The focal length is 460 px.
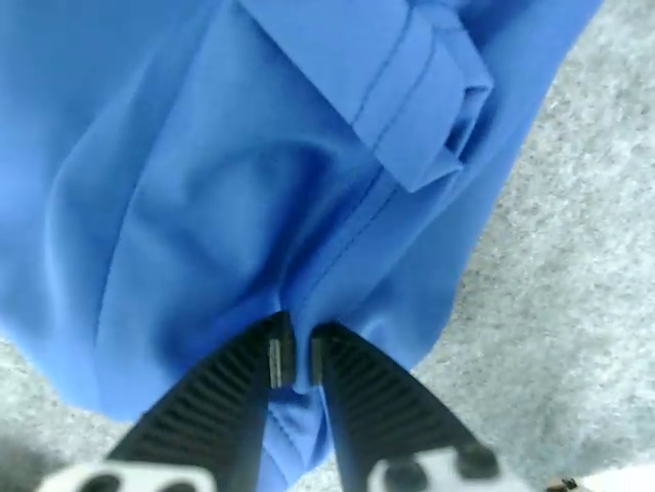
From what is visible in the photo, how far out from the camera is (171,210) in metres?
0.129

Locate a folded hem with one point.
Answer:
(429, 92)

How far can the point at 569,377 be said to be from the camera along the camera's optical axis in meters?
0.205

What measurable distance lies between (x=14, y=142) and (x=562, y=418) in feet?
0.791

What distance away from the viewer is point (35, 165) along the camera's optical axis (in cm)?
12.7

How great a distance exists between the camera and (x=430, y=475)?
0.241ft

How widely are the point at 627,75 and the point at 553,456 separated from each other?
0.580 feet

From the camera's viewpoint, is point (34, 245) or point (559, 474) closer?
point (34, 245)

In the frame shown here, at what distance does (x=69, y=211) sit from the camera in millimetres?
129

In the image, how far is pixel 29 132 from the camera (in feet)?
0.404

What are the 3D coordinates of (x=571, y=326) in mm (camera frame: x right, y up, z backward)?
(101, -33, -191)

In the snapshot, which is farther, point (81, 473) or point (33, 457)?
point (33, 457)

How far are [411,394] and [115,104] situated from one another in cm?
10.3

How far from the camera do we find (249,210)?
0.129 meters

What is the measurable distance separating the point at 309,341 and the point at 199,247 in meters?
0.042

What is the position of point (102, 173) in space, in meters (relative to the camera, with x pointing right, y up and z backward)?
(-0.061, 0.020, -0.127)

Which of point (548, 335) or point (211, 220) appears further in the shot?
point (548, 335)

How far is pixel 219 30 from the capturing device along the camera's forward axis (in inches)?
4.38
